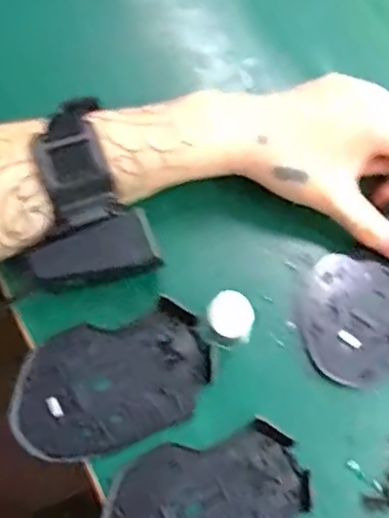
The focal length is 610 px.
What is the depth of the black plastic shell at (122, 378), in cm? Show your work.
Edges: (8, 419), (210, 348)
Real span ≈ 12.3 cm
Span in pixels = sqrt((210 - 8)^2 + (419 - 348)^2) = 214 px
Depth = focal length * real span / span in pixels = 610 * 12.3 / 214 = 35.1 cm
